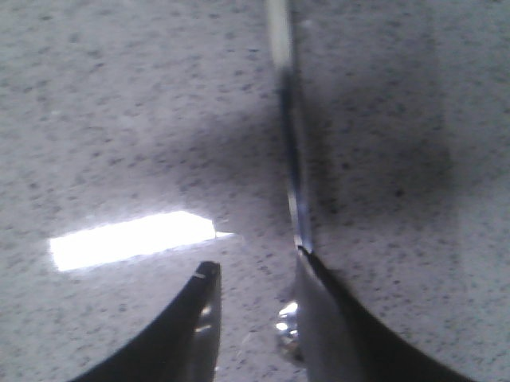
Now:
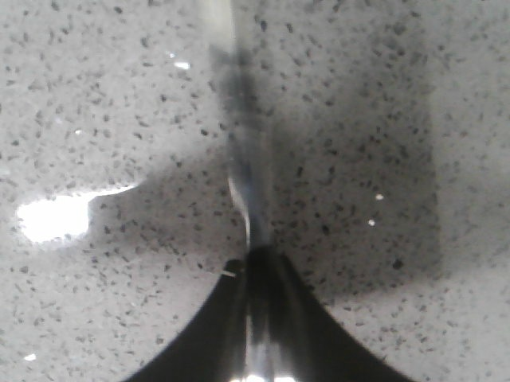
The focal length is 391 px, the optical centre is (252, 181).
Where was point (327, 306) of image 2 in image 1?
[346, 226]
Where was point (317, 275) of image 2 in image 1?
[339, 202]
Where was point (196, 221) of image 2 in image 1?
[255, 160]
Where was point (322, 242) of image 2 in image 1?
[343, 176]
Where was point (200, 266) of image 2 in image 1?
[255, 194]
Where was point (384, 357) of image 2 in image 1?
[391, 269]
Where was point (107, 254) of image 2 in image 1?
[192, 182]
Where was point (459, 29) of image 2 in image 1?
[437, 24]
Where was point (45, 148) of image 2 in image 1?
[156, 105]
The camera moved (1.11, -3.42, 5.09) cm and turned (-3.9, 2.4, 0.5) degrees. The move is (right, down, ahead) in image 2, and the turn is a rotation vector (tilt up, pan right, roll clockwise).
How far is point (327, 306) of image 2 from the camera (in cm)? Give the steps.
Match in image 1: (346, 226)
Lens distortion: small
Corrected for the turn = (346, 226) rotated by (3.9, -2.4, -0.5) degrees = (329, 198)
Parallax in y = 198 − 306 = -108 px
Pixels from centre = 198 − 181 = 17 px
Depth = (focal length × move down − pixels from centre × move ahead) / parallax = (391 × (-3.42) − 17 × 5.09) / (-108) = (-1337.22 − 86.53) / (-108) = -1423.75 / (-108) = 13.2 cm
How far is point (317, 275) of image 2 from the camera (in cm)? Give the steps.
Match in image 1: (339, 202)
Lens distortion: small
Corrected for the turn = (339, 202) rotated by (3.9, -2.4, -0.5) degrees = (322, 175)
Parallax in y = 175 − 275 = -100 px
Pixels from centre = 175 − 181 = -6 px
Depth = (focal length × move down − pixels from centre × move ahead) / parallax = (391 × (-3.42) − (-6) × 5.09) / (-100) = (-1337.22 − (-30.54)) / (-100) = -1306.68 / (-100) = 13.1 cm
